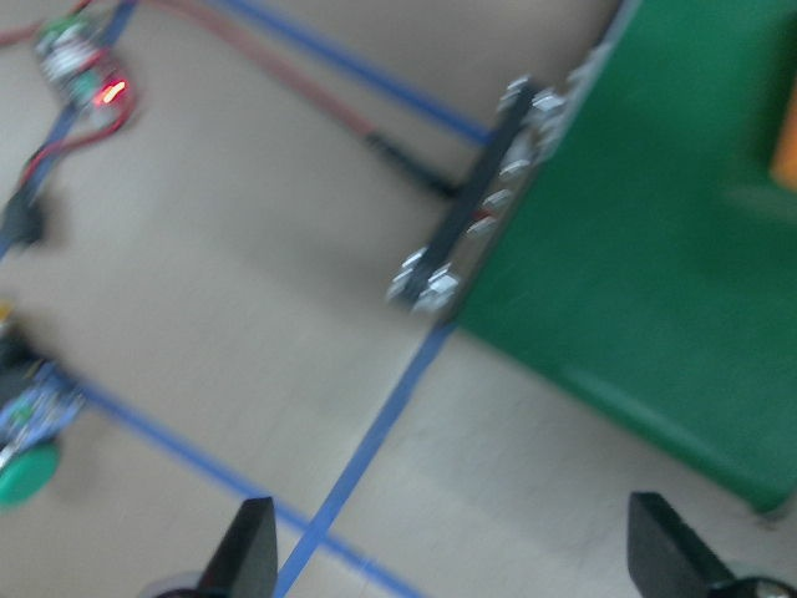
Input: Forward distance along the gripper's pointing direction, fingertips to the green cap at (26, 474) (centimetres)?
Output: 15.8
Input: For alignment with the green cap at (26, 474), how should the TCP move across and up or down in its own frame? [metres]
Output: left by 0.224 and down by 0.057
